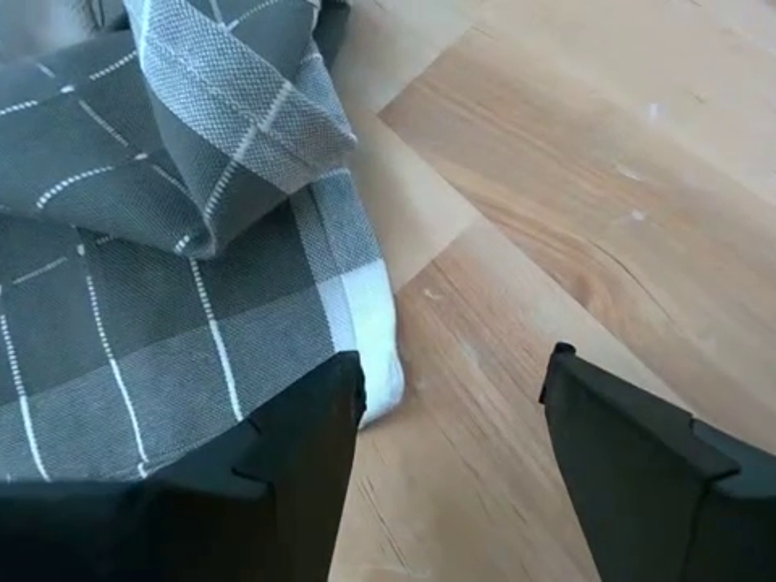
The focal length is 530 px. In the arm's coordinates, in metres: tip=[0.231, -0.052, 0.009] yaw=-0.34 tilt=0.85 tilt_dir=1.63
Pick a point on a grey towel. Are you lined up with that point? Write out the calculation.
Grey towel: pixel (81, 277)
Where the gripper would land if it went straight down: (474, 393)
Gap right in the picture ~ -0.101 m
Gap up in the picture ~ 0.033 m
Picture right, in the arm's axes = (cos(yaw), sin(yaw)) = (cos(-0.34), sin(-0.34)) = (0.943, -0.333)
Picture up, in the arm's axes = (-sin(yaw), cos(yaw)) = (0.333, 0.943)
Move = gap right * picture right + gap up * picture up = -0.101 * (0.943, -0.333) + 0.033 * (0.333, 0.943) = (-0.084, 0.065) m
Goal = tip + move = (0.231, -0.052) + (-0.084, 0.065) = (0.147, 0.013) m
Distance to move = sqrt((-0.084)**2 + 0.065**2) = 0.106 m
Lined up (within 0.02 m)? 0.106 >= 0.02, so no
